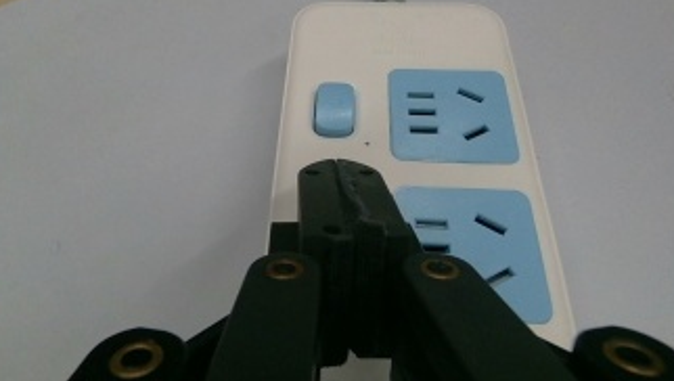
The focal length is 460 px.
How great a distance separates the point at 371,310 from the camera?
0.261ft

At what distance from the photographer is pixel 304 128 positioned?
0.426ft

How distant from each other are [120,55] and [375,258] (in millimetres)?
161

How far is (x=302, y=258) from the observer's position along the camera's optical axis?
0.073m

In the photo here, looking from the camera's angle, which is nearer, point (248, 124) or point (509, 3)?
point (248, 124)

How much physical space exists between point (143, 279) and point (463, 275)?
4.01 inches

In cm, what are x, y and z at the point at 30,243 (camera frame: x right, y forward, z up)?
(-10.0, 14.1, -1.7)

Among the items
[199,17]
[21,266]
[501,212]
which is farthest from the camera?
[199,17]

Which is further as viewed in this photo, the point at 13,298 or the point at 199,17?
the point at 199,17

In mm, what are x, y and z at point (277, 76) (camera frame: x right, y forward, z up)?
(-24, 180, 45)

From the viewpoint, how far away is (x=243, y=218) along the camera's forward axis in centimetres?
14.7

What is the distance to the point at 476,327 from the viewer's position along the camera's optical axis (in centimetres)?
6.2

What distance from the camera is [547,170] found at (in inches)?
6.26

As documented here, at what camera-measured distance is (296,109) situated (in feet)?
0.439

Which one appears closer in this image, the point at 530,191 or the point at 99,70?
the point at 530,191

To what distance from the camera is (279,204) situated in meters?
0.102

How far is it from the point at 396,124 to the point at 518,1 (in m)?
0.117

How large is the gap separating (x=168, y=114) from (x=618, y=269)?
16.0cm

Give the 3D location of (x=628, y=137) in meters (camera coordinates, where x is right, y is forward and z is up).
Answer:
(0.102, 0.167, 0.019)

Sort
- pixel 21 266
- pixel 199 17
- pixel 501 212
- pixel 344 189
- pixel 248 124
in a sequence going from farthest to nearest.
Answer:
1. pixel 199 17
2. pixel 248 124
3. pixel 21 266
4. pixel 501 212
5. pixel 344 189

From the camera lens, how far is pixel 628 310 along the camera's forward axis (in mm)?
134

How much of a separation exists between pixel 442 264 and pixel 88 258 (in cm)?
11.5

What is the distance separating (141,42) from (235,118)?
0.204ft
